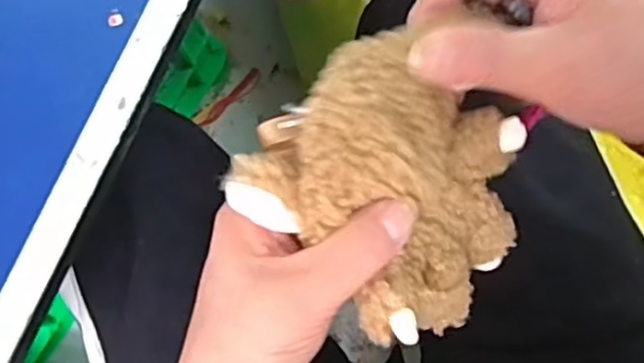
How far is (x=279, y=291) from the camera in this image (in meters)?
0.261

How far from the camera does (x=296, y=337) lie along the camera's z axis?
264 mm

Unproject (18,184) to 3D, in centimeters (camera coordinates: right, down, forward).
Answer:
(-15.6, 0.2, 35.6)

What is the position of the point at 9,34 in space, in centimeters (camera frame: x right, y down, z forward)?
(-16.9, -7.9, 37.4)

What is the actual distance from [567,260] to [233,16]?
640 mm

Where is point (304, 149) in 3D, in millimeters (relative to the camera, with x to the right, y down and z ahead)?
(-6, -12, 256)

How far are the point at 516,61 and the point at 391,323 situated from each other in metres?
0.109

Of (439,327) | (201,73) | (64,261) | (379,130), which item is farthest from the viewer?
(201,73)

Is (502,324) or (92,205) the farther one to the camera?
(502,324)

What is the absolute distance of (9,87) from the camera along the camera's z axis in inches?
14.49

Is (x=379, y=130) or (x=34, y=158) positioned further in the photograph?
(x=34, y=158)

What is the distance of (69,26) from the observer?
1.219ft

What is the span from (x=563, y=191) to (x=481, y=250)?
15.8 centimetres

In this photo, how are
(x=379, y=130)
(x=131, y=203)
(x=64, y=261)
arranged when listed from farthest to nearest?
(x=131, y=203) → (x=64, y=261) → (x=379, y=130)

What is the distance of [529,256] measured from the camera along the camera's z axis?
0.446 m

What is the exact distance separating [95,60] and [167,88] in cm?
48.1

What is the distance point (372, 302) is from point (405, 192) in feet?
0.143

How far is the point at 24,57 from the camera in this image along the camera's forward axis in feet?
1.218

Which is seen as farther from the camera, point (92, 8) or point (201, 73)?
point (201, 73)

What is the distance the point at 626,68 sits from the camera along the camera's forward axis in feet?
0.824

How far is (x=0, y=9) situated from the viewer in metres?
0.378

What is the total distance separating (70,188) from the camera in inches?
13.71

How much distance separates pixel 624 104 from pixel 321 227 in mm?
122
